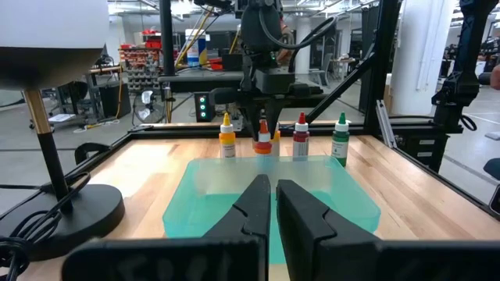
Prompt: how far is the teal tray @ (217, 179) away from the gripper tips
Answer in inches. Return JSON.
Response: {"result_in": 14.5}

